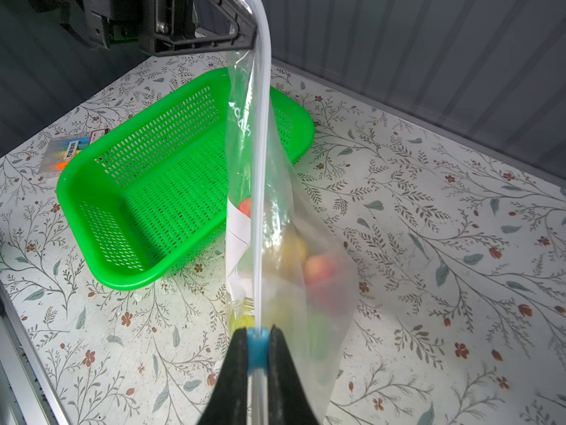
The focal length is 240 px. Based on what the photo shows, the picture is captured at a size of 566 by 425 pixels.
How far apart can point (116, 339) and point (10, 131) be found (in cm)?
58.9

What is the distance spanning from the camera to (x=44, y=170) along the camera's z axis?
44.6cm

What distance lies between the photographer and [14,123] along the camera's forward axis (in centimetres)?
51.3

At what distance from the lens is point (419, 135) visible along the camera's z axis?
0.493m

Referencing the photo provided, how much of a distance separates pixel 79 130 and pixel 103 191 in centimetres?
25.5

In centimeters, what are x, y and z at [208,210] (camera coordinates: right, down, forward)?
(-13.6, -0.4, 41.8)

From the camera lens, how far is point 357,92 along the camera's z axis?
58.5 cm

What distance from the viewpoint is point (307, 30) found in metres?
0.551

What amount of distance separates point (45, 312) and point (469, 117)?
0.800 m

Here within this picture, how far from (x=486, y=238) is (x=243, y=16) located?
1.442 ft

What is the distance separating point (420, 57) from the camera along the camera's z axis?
46.2cm

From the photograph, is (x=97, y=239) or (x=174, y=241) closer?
(x=97, y=239)

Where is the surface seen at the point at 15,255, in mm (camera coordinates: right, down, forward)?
(-479, 72, 381)

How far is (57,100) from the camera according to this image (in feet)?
1.828

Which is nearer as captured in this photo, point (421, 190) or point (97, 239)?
point (97, 239)

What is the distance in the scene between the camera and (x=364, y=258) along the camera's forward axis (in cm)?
38.2

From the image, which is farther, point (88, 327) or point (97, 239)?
point (88, 327)

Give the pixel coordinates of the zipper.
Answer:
[261, 147]
